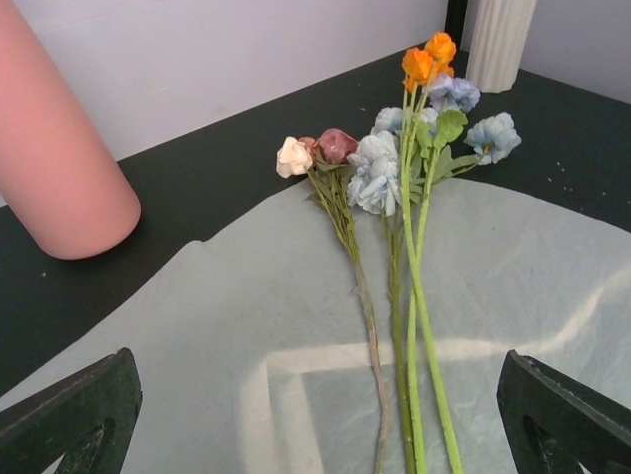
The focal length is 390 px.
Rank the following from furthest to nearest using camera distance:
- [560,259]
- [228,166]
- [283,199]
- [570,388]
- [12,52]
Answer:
[228,166] → [283,199] → [560,259] → [12,52] → [570,388]

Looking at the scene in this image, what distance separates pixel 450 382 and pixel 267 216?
0.273 metres

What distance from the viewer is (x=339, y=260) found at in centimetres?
42.0

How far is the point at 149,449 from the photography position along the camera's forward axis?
0.298m

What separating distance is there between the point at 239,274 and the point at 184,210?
14.9cm

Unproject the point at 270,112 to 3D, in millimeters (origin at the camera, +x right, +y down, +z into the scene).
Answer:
(-77, -213, 673)

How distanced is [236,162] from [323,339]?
0.322 m

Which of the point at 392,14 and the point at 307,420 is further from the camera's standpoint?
the point at 392,14

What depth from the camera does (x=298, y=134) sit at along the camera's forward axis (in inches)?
24.18

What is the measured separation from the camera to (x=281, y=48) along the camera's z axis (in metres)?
0.670

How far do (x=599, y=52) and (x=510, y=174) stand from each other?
36.3cm

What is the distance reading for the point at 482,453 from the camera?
27.9cm

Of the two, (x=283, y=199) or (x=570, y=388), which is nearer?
(x=570, y=388)

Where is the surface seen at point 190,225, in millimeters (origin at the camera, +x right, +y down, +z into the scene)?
(-155, -14, 485)

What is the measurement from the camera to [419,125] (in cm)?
49.1

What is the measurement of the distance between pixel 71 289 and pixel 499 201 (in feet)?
1.614

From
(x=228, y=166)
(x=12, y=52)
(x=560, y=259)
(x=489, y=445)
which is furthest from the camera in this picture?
(x=228, y=166)

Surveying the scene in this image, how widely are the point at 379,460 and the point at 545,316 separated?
0.638ft

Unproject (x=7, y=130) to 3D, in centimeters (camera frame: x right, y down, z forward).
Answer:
(-27.2, -9.4, 34.4)

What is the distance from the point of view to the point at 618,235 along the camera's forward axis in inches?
15.32

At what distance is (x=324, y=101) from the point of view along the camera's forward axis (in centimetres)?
68.6

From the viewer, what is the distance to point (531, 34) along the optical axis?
740mm

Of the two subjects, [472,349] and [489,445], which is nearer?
[489,445]
